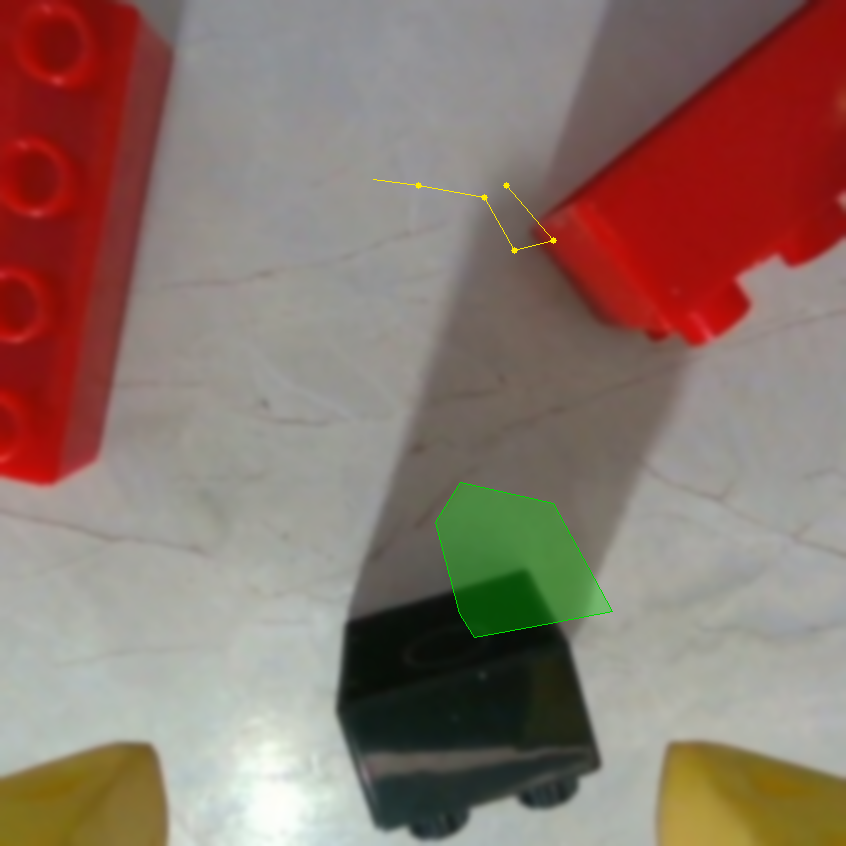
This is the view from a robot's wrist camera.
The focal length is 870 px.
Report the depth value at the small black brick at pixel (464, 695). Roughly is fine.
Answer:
110 millimetres
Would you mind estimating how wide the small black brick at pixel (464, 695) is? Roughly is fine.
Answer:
31 millimetres
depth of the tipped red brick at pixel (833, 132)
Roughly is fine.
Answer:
99 millimetres
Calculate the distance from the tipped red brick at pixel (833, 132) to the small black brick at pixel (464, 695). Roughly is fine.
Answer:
81 millimetres
